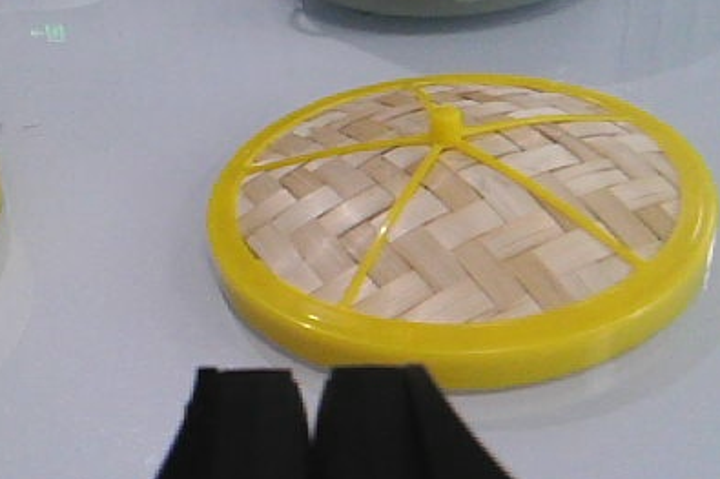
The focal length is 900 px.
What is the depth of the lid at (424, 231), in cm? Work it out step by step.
True size ~ 20.7 cm
Endpoints: (210, 231), (713, 231)
Apparent size = 713 - 210 = 503 px
Depth = focal length * true size / apparent size = 900 * 20.7 / 503 = 37.0 cm
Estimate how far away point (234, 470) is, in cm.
9.0
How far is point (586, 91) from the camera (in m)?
0.461
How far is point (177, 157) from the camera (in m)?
0.492
